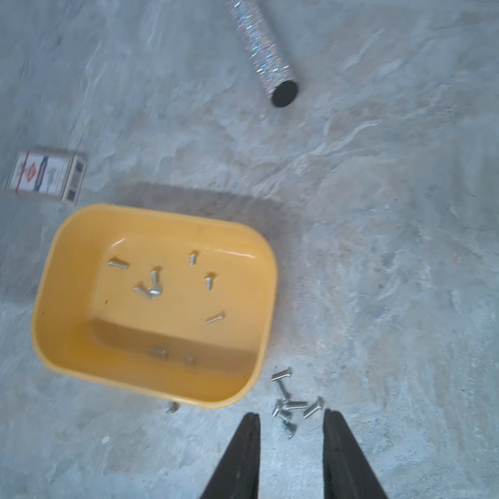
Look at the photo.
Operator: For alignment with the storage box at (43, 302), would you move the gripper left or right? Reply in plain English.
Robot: Looks like left.
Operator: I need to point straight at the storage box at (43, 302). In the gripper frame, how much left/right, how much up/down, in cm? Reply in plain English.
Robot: It's 27.9 cm left and 8.6 cm down in the gripper's frame.
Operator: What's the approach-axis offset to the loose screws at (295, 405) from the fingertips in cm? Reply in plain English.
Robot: Around 15.0 cm forward.
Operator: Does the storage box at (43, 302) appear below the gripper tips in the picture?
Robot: No.
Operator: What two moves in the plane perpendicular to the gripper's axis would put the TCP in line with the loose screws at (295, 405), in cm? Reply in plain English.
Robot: Shift 0.3 cm right and 18.0 cm down.
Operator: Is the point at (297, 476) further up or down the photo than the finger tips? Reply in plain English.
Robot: In the photo, the point at (297, 476) appears further down.
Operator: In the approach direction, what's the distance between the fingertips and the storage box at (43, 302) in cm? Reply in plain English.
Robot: 19.7 cm or so.
